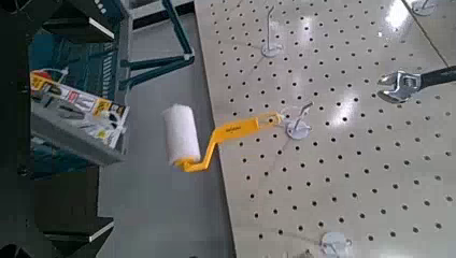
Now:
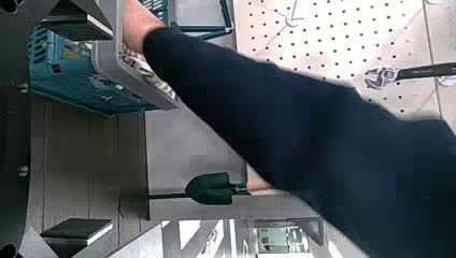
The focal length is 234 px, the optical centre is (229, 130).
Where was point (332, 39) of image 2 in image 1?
[320, 64]
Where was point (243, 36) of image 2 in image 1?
[214, 73]
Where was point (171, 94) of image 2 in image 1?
[110, 141]
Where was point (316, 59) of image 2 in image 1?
[306, 88]
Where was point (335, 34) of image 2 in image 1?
[322, 59]
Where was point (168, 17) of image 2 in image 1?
[118, 56]
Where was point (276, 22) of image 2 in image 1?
[252, 55]
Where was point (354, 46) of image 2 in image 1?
[348, 68]
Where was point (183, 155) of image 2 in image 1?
[146, 235]
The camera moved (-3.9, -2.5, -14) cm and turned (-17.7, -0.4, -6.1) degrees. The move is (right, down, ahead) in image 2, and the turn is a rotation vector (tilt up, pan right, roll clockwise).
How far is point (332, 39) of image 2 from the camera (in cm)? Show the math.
Match in image 1: (320, 64)
Lens distortion: small
With the camera's turn undone = (320, 64) rotated by (17.7, 0.4, 6.1) degrees = (347, -12)
Shift in y = -12 - 39 = -51 px
Pixels from centre = -12 - 130 = -142 px
Depth = (focal length * move down - pixels from centre * move ahead) / shift = (234 * (-2.5) - (-142) * (-14)) / (-51) = (-585 - 1988) / (-51) = -2573 / (-51) = 50.5 cm
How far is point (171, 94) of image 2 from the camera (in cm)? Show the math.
Match in image 1: (110, 141)
Lens distortion: small
With the camera's turn undone = (110, 141) rotated by (17.7, 0.4, 6.1) degrees = (110, 54)
Shift in x = 110 - 171 = -61 px
Pixels from centre = 110 - 229 = -119 px
Depth = (focal length * move right - pixels from centre * move ahead) / shift = (234 * (-3.9) - (-119) * (-14)) / (-61) = (-912.6 - 1666) / (-61) = -2578.6 / (-61) = 42.3 cm
